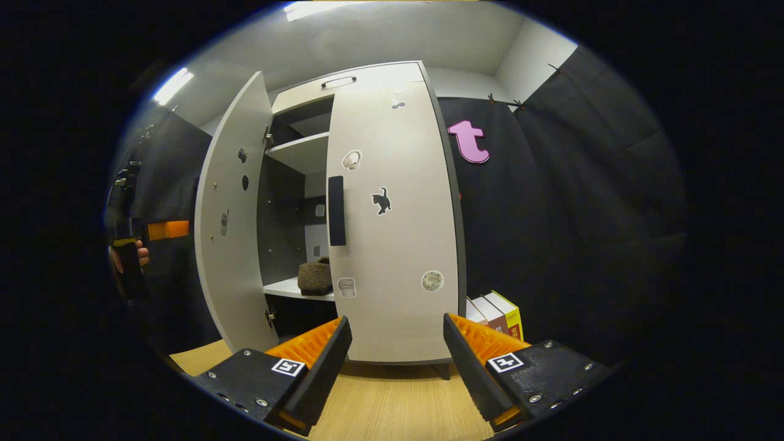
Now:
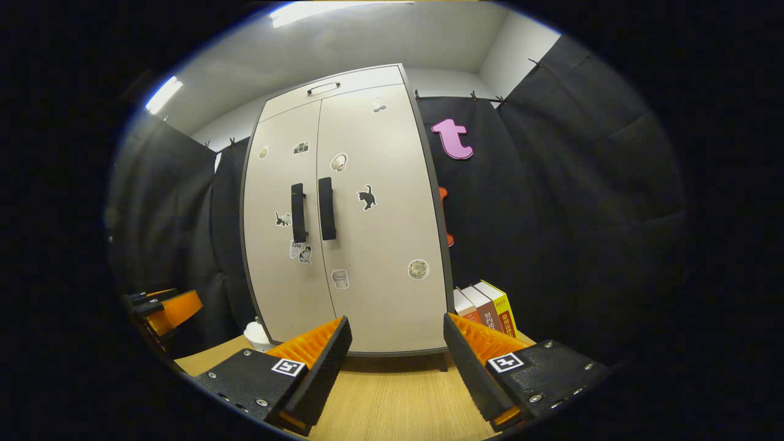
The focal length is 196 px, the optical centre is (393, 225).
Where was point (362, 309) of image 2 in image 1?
[369, 319]
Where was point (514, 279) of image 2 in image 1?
[525, 291]
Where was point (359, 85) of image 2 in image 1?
[377, 80]
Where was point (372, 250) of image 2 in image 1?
[384, 258]
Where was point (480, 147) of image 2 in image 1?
[496, 151]
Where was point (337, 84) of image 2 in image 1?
[353, 79]
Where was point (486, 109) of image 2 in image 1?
[503, 113]
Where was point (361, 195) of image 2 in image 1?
[375, 197]
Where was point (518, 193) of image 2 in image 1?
[533, 201]
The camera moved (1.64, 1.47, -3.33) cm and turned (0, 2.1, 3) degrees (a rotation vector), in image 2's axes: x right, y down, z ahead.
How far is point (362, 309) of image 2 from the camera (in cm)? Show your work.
In image 1: (369, 319)
Lens distortion: too large to triangulate
Depth ≈ 41.5 cm
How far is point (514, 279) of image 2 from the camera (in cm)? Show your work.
In image 1: (525, 291)
Lens distortion: too large to triangulate
Depth ≈ 80.2 cm
